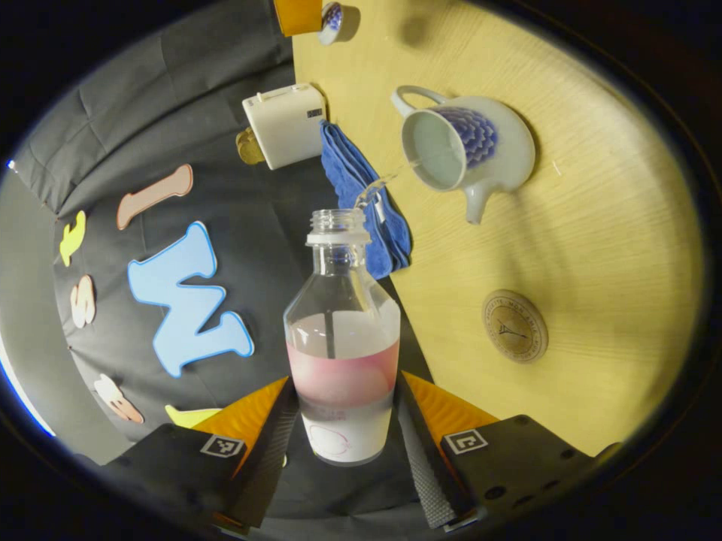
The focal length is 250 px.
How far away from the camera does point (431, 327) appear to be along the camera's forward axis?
0.436 m

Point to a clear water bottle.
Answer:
(341, 330)

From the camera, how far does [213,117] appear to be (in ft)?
1.622

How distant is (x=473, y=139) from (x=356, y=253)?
94 millimetres

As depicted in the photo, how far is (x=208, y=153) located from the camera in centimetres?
48.6

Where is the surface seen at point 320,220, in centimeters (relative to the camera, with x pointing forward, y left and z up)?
(10.1, 1.8, 2.5)

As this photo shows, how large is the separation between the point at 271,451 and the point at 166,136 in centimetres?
92.5

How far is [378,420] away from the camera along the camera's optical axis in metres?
0.107

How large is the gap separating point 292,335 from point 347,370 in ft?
0.099

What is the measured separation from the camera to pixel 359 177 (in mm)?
371

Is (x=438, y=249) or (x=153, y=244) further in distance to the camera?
(x=153, y=244)

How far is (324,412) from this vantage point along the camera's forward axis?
100mm

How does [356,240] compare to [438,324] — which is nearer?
[356,240]

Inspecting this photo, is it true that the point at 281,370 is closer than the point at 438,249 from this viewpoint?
No

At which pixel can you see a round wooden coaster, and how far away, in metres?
(515, 326), 0.213 metres

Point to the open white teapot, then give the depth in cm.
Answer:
(465,146), 9.9 cm

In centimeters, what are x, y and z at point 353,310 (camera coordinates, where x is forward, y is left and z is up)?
(9.8, 0.3, -1.9)

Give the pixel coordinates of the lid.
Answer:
[330, 16]

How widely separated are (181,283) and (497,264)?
0.600 m

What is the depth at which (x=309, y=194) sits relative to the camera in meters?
0.518

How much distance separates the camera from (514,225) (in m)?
0.173
